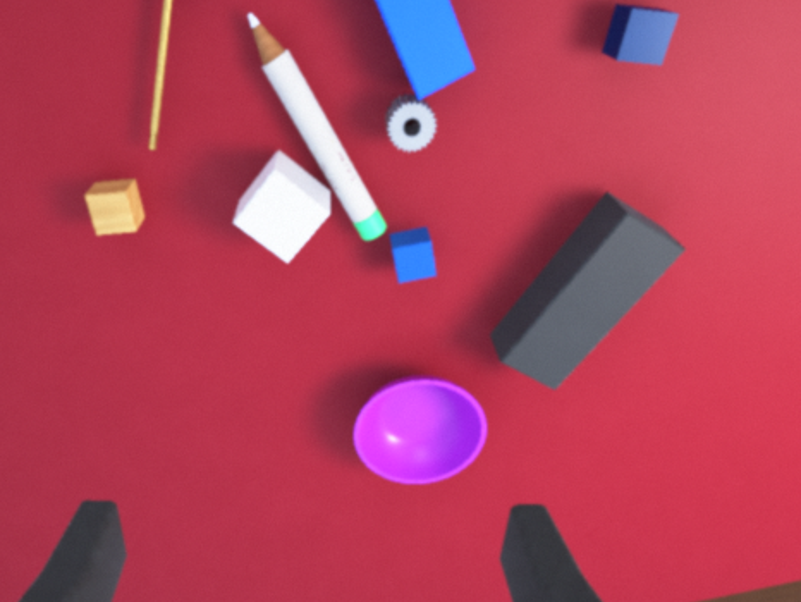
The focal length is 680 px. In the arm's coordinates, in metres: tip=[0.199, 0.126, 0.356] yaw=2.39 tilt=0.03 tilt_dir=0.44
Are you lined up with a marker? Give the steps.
Marker: pixel (317, 133)
Spot straight below the gripper: (323, 154)
Gap right in the image ≈ -0.003 m
Gap up in the image ≈ 0.011 m
Image right, in the arm's axes = (cos(yaw), sin(yaw)) = (cos(2.39), sin(2.39)) = (-0.731, 0.683)
Image up, in the arm's axes = (-sin(yaw), cos(yaw)) = (-0.683, -0.731)
Move = gap right × image right + gap up × image up = -0.003 × (-0.731, 0.683) + 0.011 × (-0.683, -0.731) = (-0.005, -0.010) m
Goal = tip + move = (0.199, 0.126) + (-0.005, -0.010) = (0.194, 0.116) m
Length of the move = √((-0.005)² + (-0.010)²) = 0.011 m
Lined up (within 0.02 m)? 0.011 < 0.02, so yes
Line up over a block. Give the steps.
Block: pixel (282, 207)
Spot straight below the gripper: (323, 154)
Gap right in the image ≈ -0.021 m
Gap up in the image ≈ -0.022 m
Image right, in the arm's axes = (cos(yaw), sin(yaw)) = (cos(2.39), sin(2.39)) = (-0.731, 0.683)
Image up, in the arm's axes = (-sin(yaw), cos(yaw)) = (-0.683, -0.731)
Move = gap right × image right + gap up × image up = -0.021 × (-0.731, 0.683) + (-0.022) × (-0.683, -0.731) = (0.030, 0.002) m
Goal = tip + move = (0.199, 0.126) + (0.030, 0.002) = (0.229, 0.128) m
Length of the move = √(0.030² + 0.002²) = 0.030 m
Lined up before moving (within 0.02 m)? 0.030 ≥ 0.02, so no
